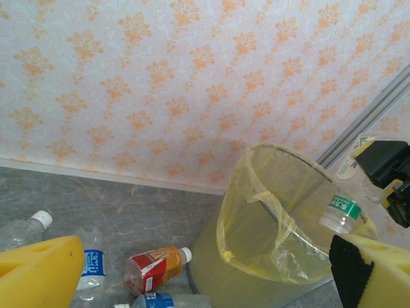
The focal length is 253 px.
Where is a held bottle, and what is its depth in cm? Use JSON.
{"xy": [343, 212], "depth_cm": 36.1}
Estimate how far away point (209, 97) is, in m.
0.591
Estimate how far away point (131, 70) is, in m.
0.501
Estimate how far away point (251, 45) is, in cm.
53.4
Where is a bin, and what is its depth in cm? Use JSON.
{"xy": [275, 237], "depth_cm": 32.9}
